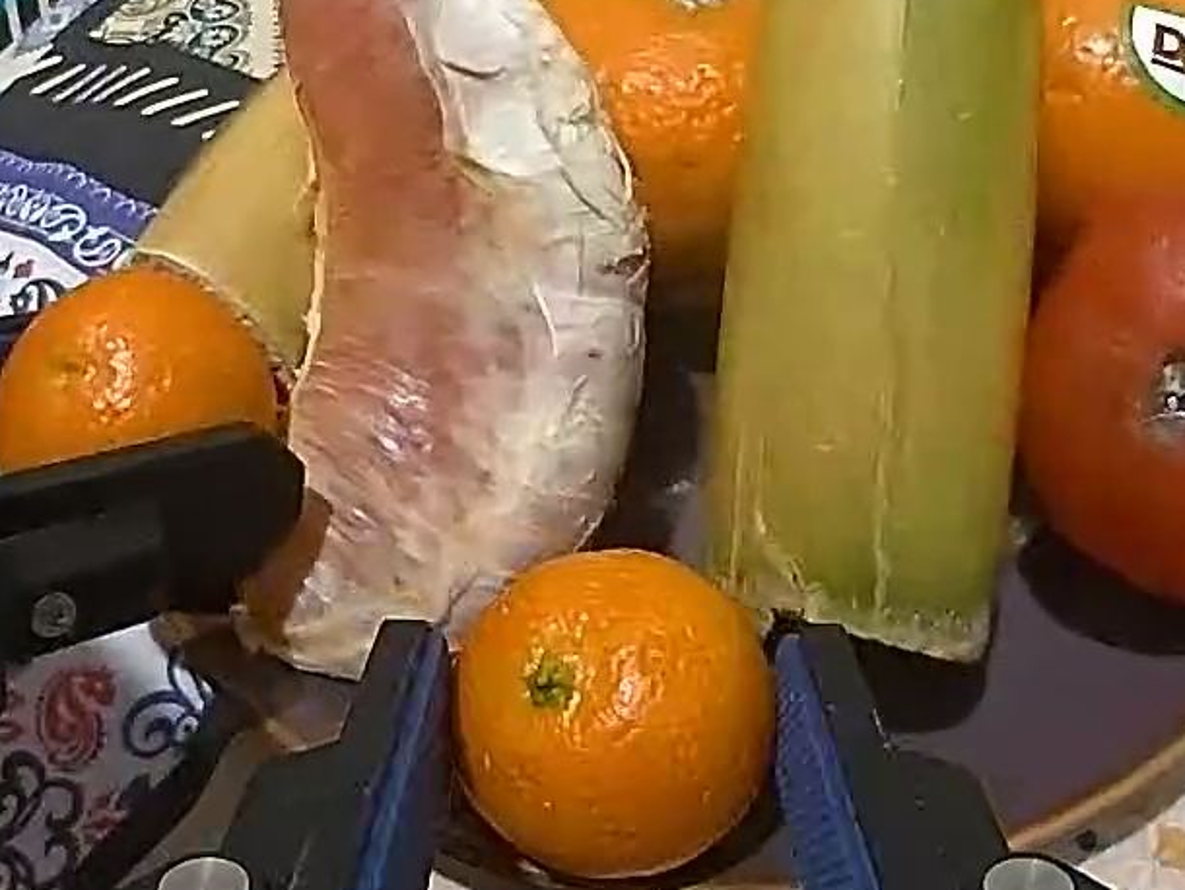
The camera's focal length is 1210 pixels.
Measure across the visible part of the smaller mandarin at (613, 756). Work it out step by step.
Actual size ≈ 3.4 cm
Edge pixels: (613, 548), (613, 883)
Size in pixels = 883 - 548 = 335 px
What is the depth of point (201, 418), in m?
0.137
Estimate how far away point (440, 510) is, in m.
0.139
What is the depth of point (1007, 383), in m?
0.124
